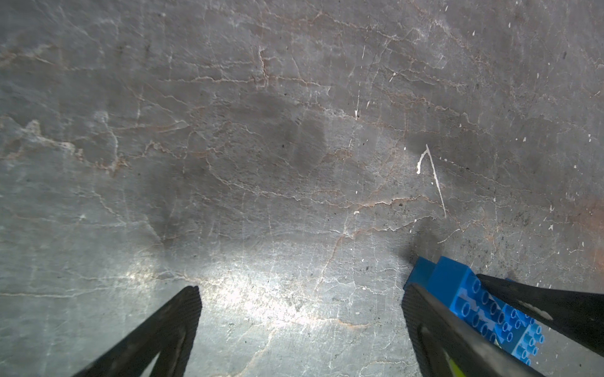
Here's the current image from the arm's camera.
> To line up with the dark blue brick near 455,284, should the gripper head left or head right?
right
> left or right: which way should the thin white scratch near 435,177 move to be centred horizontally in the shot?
left
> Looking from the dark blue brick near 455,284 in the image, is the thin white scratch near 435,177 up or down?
up
